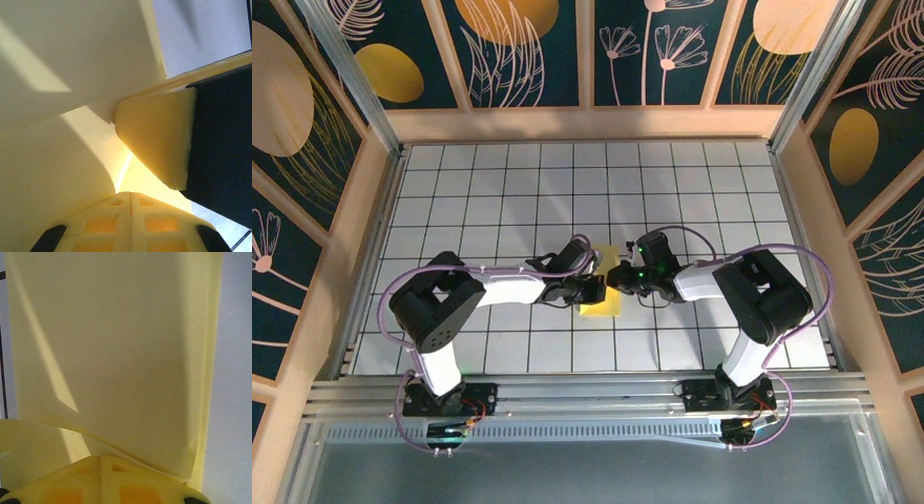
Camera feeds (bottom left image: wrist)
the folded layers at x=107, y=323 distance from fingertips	5 centimetres.
